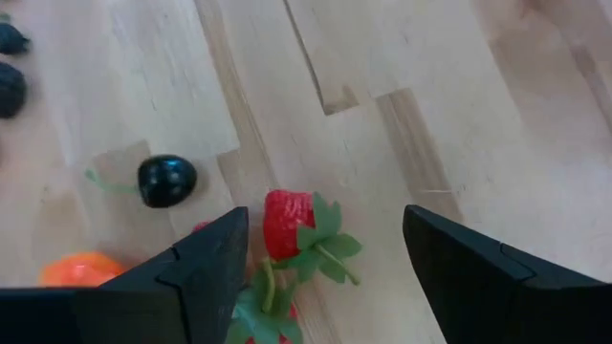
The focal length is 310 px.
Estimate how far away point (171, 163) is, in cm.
13.7
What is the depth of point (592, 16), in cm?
15.3
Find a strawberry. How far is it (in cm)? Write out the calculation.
Location: (290, 222)
Endpoints: (288, 191), (288, 257)
Size in the image = 257 − 191 = 66 px
Physical size ≈ 2.8 cm
Distance = focal length × physical size / size in the image = 310 × 2.8 / 66 = 13.2 cm
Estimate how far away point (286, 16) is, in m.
0.159
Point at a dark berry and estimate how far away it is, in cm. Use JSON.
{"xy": [167, 181], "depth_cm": 13.3}
